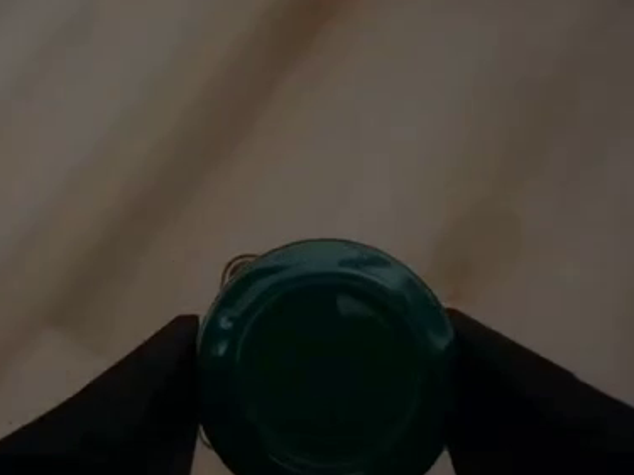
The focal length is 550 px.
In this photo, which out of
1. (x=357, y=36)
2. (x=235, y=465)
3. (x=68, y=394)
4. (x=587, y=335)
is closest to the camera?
(x=235, y=465)

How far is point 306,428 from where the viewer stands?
86mm

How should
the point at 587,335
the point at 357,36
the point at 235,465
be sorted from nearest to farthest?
1. the point at 235,465
2. the point at 587,335
3. the point at 357,36

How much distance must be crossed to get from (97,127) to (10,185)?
5.1 centimetres

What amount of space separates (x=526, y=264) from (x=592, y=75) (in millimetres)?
105

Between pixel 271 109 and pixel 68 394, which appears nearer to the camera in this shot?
pixel 68 394

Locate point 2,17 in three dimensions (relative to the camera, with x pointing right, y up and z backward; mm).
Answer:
(-166, 117, -274)

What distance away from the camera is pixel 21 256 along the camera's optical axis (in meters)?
0.25

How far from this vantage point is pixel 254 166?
0.27 m

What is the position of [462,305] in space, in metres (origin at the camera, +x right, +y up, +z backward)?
(0.066, -0.031, -0.259)

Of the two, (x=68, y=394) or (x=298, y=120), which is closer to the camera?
(x=68, y=394)

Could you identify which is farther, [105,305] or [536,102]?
[536,102]

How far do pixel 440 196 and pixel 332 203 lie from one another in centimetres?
5.2

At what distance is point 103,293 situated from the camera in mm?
247

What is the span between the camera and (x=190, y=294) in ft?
0.82

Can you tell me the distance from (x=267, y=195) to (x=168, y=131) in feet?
0.20

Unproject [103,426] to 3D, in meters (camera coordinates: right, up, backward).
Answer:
(-0.024, -0.022, -0.060)

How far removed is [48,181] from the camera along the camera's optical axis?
0.26m

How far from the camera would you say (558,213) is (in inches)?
10.72

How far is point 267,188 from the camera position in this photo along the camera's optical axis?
0.867 ft

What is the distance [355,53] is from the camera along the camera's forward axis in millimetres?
283

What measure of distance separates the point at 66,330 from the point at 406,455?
202mm

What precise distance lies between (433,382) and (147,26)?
0.26m
